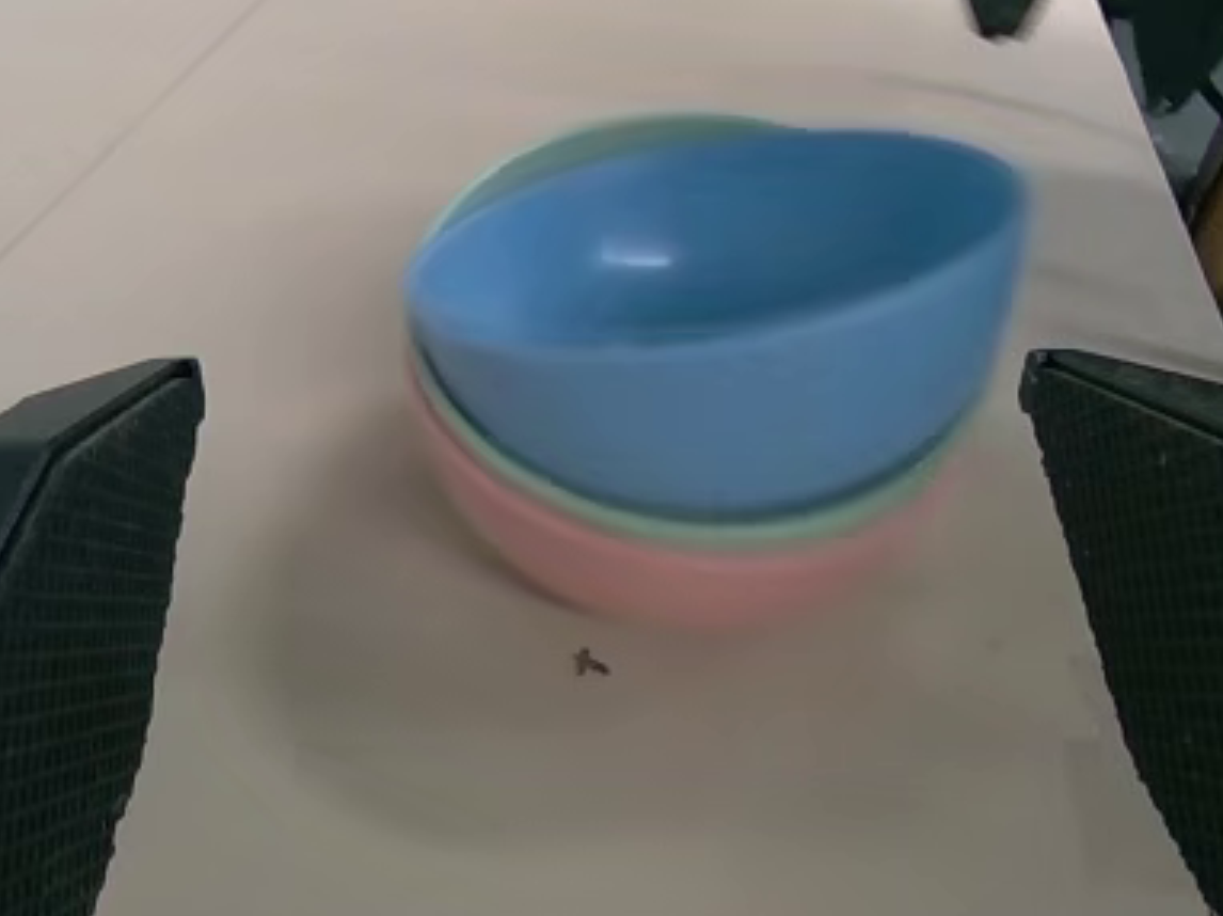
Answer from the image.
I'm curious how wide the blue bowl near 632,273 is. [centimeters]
My estimate is 12.1 centimeters.
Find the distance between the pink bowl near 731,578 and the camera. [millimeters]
Close to 263 millimeters.
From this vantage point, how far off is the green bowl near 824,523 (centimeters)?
It's about 25.7 centimeters away.
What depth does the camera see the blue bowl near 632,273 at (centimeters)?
Roughly 33.2 centimeters.
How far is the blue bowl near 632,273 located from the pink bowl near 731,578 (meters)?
Around 0.095 meters.
